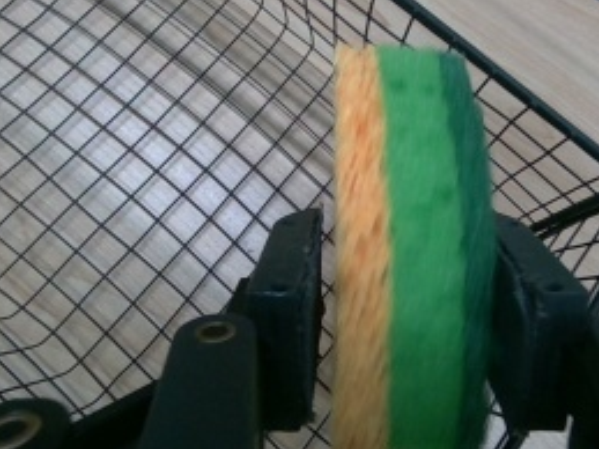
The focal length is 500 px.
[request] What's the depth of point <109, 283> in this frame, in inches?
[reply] Close to 7.1 in.
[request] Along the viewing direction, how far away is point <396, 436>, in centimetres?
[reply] I'd estimate 7.6 cm.
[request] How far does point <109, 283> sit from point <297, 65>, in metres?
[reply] The distance is about 0.106 m.
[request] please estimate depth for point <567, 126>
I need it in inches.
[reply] Close to 4.7 in.
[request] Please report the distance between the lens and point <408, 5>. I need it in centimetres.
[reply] It's 12.4 cm away.
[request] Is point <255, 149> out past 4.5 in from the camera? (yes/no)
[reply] yes
